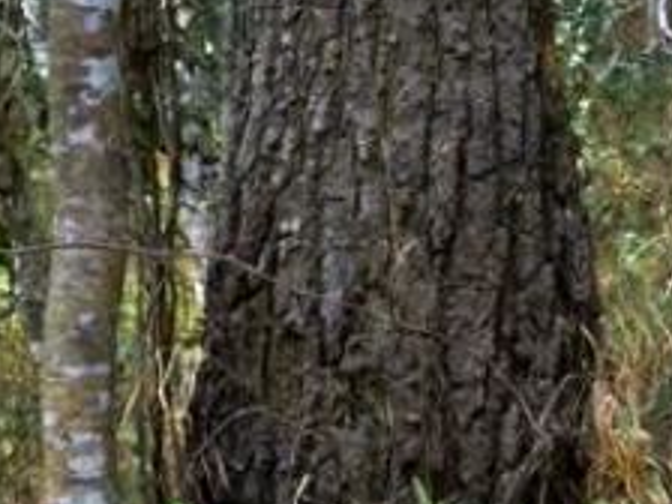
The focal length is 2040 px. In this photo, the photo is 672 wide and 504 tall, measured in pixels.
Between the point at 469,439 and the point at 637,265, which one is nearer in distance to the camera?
the point at 469,439

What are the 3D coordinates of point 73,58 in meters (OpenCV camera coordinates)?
(-0.55, -0.41, 4.37)

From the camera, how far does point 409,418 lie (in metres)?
4.50

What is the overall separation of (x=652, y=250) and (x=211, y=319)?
2.70 m

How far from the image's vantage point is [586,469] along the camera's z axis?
4.60m

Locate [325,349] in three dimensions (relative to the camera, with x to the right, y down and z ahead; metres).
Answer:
(-0.02, 0.22, 4.59)

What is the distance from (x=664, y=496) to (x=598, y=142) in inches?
199

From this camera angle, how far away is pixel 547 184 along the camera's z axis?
15.4 feet

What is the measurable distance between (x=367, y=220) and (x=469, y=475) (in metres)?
0.62

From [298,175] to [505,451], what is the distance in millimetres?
796

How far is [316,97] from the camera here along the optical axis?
15.5 feet

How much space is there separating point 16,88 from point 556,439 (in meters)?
2.50

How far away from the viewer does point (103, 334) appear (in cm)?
431

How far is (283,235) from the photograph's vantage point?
15.4 feet

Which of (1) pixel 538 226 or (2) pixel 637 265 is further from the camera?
(2) pixel 637 265

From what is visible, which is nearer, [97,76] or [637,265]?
[97,76]

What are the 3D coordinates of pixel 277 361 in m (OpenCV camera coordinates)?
(-0.13, 0.25, 4.65)

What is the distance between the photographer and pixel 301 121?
4.73 meters

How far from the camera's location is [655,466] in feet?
15.1

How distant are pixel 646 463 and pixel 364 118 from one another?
101cm

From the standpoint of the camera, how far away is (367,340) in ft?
15.0
